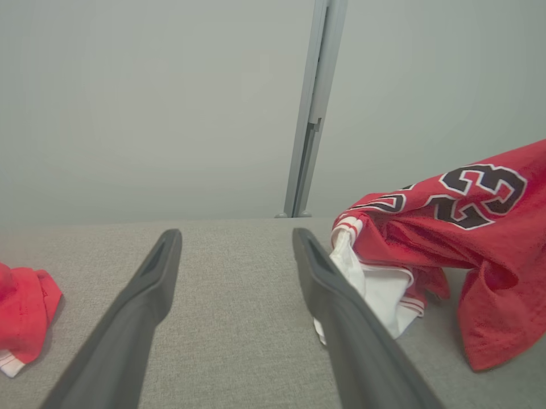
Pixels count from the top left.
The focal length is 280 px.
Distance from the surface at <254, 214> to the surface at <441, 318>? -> ~0.526 metres.
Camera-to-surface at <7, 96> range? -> ~0.472 metres.
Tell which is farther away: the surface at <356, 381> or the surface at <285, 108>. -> The surface at <285, 108>.
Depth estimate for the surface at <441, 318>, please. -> ~0.284 metres.
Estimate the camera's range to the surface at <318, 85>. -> ~0.684 metres.
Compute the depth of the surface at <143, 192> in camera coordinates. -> ~0.637 metres.
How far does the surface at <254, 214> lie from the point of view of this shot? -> ~0.755 metres.
